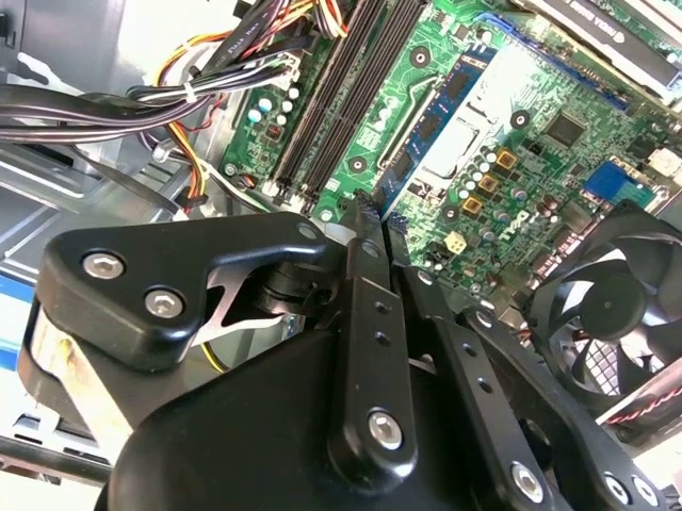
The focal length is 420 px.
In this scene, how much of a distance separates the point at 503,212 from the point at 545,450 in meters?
0.23

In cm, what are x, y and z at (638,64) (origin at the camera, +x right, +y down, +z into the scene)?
(12.9, -8.2, 18.0)

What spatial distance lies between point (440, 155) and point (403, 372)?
21.6 centimetres

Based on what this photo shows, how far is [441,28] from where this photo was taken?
0.773 ft

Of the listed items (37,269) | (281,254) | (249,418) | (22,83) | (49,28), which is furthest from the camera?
(49,28)

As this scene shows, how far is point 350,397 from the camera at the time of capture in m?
0.07

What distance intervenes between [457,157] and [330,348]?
0.710 ft

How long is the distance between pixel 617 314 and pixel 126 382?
0.743ft

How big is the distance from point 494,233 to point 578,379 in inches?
4.45

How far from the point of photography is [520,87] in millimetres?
252

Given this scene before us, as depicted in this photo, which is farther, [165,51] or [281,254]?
[165,51]

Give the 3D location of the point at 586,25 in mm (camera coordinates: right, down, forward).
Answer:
(102, -94, 172)

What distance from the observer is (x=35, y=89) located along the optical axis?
0.534 feet

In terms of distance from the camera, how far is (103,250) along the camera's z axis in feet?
0.25

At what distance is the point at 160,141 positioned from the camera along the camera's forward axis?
0.834 feet

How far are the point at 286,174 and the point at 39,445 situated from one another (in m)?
0.20

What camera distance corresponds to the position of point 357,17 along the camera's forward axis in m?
0.23

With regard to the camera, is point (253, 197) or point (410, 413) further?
point (253, 197)

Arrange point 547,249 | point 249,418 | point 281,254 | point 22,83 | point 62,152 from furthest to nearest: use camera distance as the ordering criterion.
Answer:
point 547,249, point 62,152, point 22,83, point 281,254, point 249,418

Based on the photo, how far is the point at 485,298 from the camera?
0.34m

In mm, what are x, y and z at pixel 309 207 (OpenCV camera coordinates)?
(-20, -32, 292)

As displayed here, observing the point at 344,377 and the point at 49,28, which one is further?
the point at 49,28

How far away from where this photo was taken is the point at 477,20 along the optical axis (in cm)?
22.2
